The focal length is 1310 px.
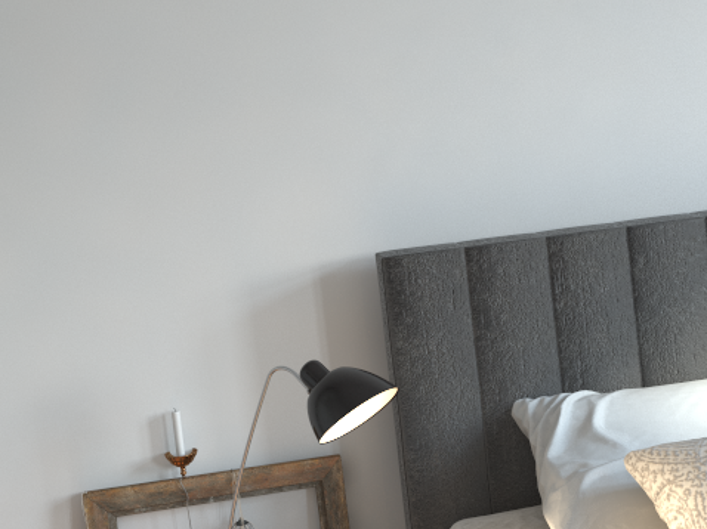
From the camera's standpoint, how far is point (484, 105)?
8.98ft

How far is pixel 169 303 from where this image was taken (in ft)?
8.89

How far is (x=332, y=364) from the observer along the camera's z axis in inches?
109

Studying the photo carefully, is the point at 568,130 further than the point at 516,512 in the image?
Yes

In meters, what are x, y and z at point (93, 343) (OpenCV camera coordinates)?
(-0.53, 0.16, 2.70)

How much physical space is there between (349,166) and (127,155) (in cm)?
45

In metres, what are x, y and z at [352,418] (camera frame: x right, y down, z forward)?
(0.00, 0.26, 2.25)

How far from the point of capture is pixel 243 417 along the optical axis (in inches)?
108

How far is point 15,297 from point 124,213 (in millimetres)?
275

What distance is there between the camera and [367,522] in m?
2.81

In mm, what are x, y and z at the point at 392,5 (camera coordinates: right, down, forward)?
(81, -538, 2692)

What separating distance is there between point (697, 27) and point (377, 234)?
0.82 m

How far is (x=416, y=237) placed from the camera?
2750 mm

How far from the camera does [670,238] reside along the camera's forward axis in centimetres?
264

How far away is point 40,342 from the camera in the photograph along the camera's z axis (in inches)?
106

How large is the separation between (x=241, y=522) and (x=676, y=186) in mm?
1158

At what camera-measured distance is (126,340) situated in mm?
2706

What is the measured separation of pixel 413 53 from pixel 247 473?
3.06 feet

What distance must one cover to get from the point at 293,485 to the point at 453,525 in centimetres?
36

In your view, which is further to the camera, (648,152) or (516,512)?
(648,152)
